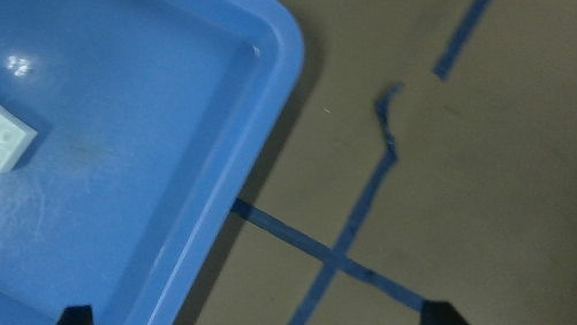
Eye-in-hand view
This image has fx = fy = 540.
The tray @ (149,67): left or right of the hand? left
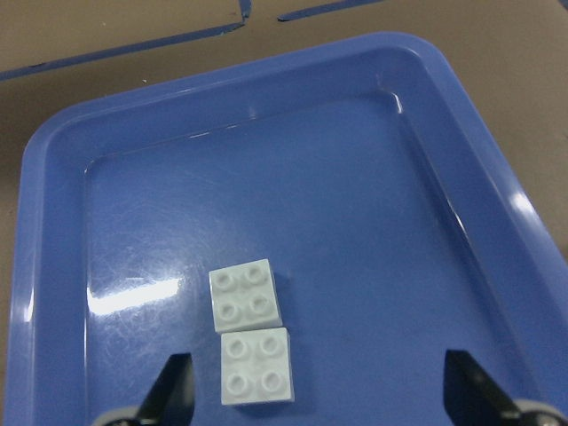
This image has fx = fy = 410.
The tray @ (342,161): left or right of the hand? right
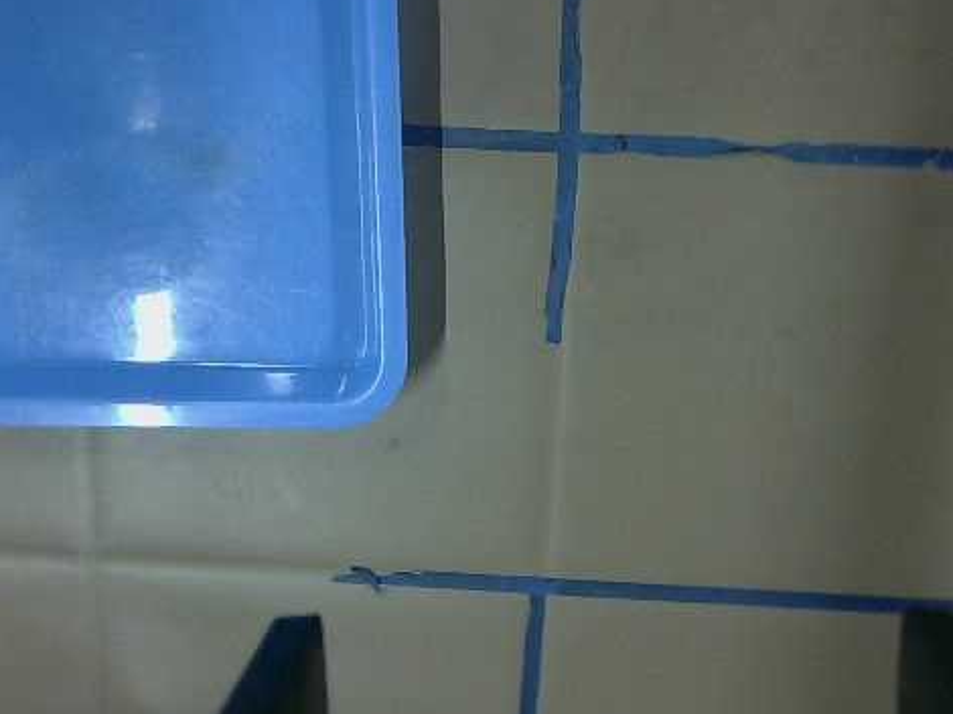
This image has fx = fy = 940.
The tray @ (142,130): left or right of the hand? left
